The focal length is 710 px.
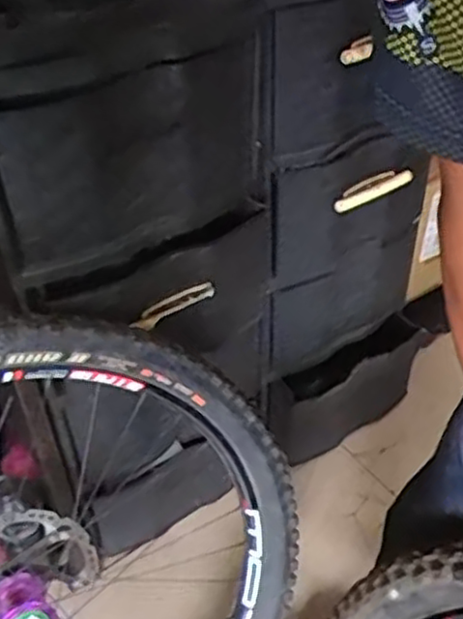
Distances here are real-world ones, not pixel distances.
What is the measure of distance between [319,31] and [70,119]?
33.0cm

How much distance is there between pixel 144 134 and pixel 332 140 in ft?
0.988

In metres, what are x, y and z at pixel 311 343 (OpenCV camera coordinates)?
(0.134, 0.057, 1.173)

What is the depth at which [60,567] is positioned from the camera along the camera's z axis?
2.809ft

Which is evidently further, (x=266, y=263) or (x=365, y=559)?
(x=365, y=559)

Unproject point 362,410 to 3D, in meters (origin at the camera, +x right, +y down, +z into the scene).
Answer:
(0.247, 0.189, 1.315)

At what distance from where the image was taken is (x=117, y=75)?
0.675 metres

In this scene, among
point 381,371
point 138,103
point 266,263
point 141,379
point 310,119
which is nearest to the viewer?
point 138,103

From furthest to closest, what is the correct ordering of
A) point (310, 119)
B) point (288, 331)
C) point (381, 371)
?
point (381, 371) > point (288, 331) > point (310, 119)

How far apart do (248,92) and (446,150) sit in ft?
1.598

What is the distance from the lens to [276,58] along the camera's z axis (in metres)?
0.806

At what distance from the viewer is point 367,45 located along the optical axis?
2.779ft

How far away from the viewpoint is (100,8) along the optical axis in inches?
25.40

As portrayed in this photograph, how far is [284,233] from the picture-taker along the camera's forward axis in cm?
97.9

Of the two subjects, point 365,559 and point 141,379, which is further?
point 365,559

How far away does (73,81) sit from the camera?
25.48 inches

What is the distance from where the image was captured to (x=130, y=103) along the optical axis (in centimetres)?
70.3

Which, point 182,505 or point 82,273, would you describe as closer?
point 82,273

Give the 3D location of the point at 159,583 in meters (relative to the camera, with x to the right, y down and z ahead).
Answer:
(-0.089, 0.337, 0.874)

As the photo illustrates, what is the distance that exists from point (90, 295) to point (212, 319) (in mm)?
180

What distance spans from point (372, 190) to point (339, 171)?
0.067 meters

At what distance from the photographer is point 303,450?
1240mm

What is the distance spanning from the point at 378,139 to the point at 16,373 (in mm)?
573
